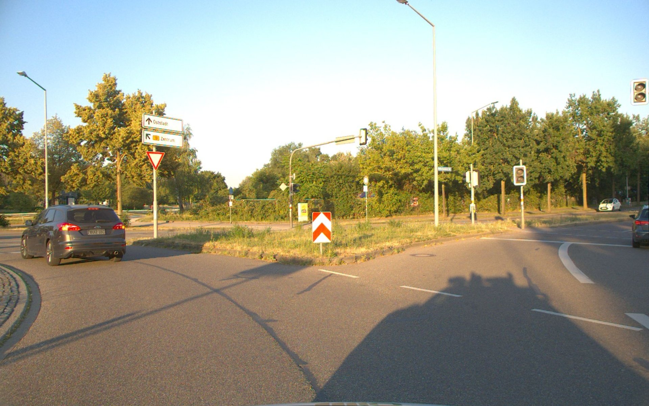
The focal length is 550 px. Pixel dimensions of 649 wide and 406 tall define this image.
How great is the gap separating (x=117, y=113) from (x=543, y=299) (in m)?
36.1

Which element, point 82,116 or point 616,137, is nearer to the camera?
point 82,116

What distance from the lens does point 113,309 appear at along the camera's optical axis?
7.85 meters

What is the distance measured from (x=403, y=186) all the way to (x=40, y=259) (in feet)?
133

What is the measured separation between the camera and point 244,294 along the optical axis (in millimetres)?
9269

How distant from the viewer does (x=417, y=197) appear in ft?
177

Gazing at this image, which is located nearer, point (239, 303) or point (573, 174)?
point (239, 303)

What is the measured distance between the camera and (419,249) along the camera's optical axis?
690 inches

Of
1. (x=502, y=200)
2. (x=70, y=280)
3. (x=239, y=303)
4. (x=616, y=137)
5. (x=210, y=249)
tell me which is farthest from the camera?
(x=616, y=137)

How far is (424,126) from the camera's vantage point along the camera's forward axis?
48.1 metres

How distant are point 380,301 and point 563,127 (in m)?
59.6

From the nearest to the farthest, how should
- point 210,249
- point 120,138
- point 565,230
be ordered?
point 210,249, point 565,230, point 120,138

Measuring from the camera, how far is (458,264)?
1332cm

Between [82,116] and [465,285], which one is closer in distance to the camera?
[465,285]

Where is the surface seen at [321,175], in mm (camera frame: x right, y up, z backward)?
(-729, 2056, -48755)

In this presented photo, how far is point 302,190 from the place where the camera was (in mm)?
48648

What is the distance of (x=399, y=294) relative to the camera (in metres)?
9.18

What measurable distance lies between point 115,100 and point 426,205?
101ft

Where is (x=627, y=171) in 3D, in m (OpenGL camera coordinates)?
(41.04, 3.74, -75.24)

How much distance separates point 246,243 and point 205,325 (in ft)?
35.6

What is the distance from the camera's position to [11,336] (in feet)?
20.2

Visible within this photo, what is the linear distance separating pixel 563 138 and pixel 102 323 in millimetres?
62996

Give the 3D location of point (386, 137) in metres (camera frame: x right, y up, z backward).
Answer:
(5.08, 5.25, -48.56)
